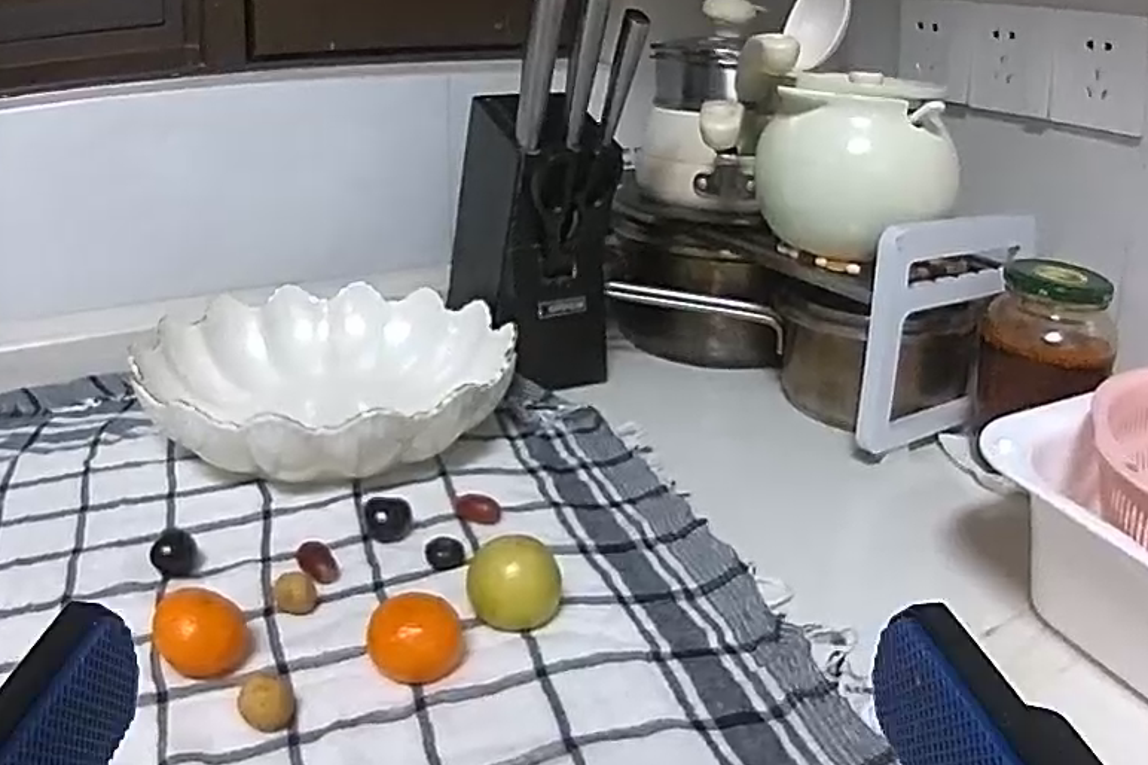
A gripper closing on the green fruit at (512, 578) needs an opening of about 5 cm.
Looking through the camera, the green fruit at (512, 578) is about 44 cm away.
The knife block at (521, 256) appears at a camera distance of 71 cm.
